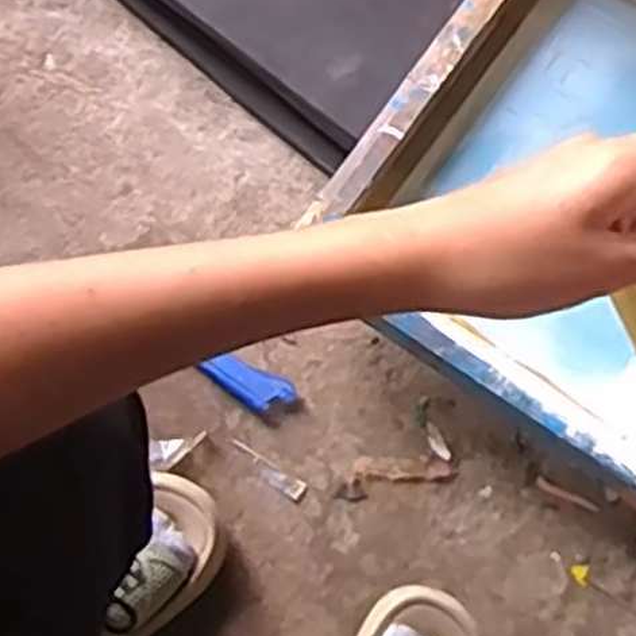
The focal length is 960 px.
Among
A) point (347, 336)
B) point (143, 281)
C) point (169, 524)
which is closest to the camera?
point (143, 281)

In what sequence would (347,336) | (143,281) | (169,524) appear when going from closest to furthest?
(143,281), (169,524), (347,336)

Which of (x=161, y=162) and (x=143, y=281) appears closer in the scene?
(x=143, y=281)

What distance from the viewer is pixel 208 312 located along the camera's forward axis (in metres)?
0.30

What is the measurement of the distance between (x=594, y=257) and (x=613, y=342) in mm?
474

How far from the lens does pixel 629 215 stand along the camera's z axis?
0.32 m

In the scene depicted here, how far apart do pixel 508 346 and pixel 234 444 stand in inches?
8.92

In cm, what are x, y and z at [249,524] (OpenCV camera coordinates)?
(-5.4, 15.6, 75.1)

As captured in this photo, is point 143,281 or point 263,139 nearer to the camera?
point 143,281

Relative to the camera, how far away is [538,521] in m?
0.78

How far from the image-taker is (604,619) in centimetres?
75.4

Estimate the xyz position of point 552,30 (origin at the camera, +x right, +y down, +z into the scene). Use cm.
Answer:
(20.9, -25.6, 84.8)

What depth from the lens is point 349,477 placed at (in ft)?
2.53

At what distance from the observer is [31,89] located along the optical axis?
85.2 centimetres

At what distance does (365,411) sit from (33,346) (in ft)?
1.69

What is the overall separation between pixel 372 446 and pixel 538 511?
0.14 m

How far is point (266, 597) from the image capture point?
73.8cm

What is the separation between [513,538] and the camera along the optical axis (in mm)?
772

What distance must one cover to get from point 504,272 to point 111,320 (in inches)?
4.90

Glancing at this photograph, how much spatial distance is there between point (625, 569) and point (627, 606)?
0.03 metres

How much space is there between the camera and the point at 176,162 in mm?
841

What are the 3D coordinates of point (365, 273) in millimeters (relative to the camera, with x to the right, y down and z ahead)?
(15, -14, 303)

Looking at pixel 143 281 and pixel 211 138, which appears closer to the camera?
pixel 143 281
